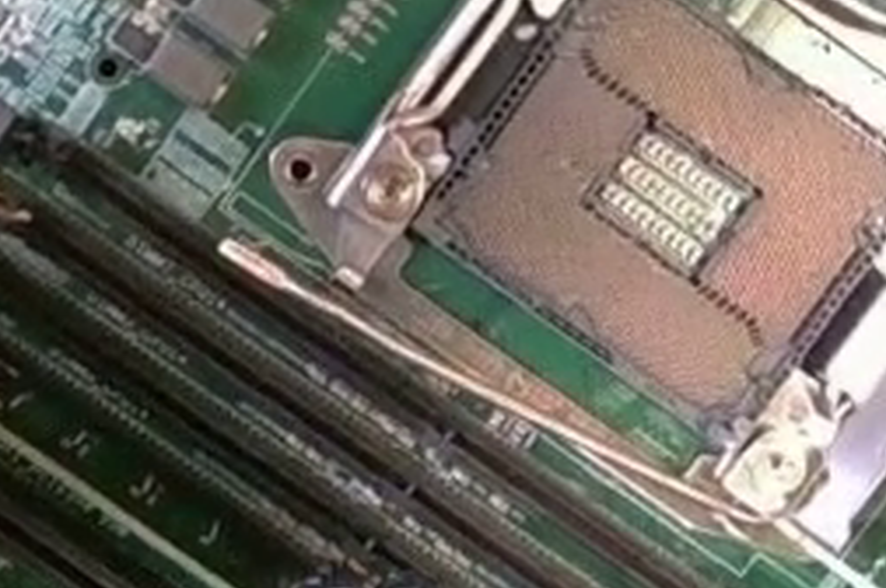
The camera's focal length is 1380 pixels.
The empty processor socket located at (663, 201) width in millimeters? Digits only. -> 58
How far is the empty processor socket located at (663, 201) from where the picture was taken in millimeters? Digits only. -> 205
